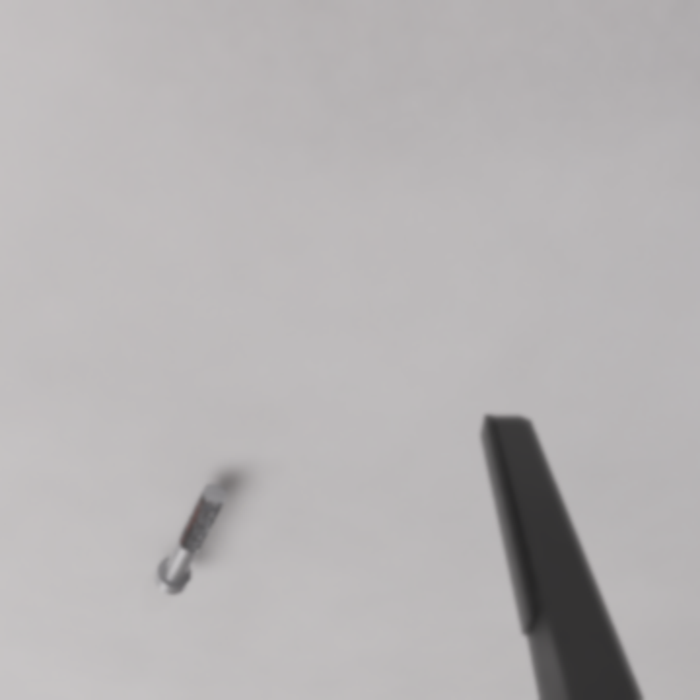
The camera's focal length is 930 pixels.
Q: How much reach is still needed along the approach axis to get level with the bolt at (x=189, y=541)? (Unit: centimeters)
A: 5
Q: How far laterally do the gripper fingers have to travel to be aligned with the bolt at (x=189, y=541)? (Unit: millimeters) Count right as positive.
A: -11
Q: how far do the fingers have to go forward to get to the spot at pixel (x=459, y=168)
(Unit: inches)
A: 2
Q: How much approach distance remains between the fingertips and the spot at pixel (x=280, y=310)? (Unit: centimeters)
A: 5
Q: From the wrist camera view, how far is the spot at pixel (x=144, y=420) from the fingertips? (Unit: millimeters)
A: 82
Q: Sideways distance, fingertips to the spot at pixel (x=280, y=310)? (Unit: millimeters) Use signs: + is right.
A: +11
